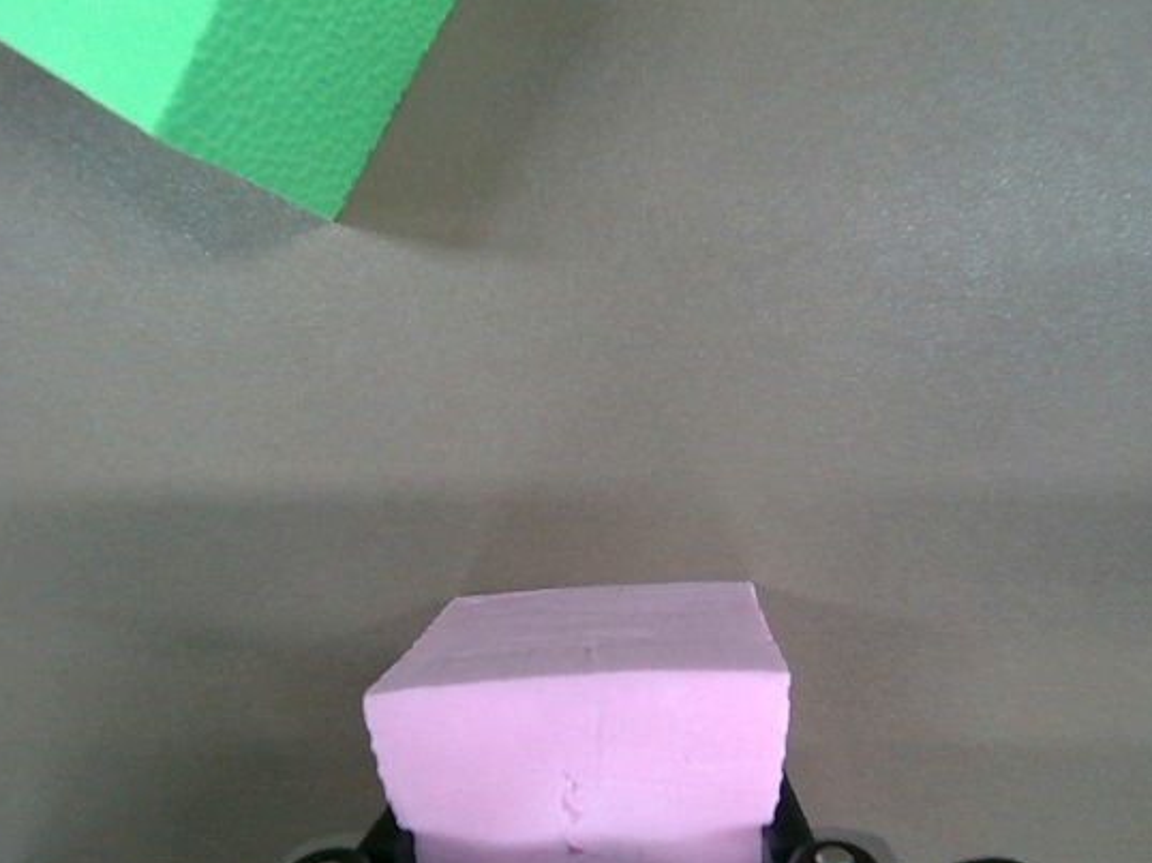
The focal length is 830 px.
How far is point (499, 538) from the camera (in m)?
0.177
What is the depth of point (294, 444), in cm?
17.6
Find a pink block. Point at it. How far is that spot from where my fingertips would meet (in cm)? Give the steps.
Where the fingertips would meet: at (600, 782), depth: about 16.4 cm
Pink block: at (577, 744), depth: about 11.9 cm
Forward = object depth - fingertip depth = 11.9 - 16.4 = -4.5 cm
Right of the fingertips: about 0.0 cm
Down from the fingertips: about -2.2 cm
Straight-line distance = sqrt(forward^2 + right^2 + down^2) = sqrt((-4.5)^2 + 0.0^2 + (-2.2)^2) = 5.0 cm
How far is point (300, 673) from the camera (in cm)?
18.2
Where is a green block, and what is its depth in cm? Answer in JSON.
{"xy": [268, 69], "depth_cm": 12.5}
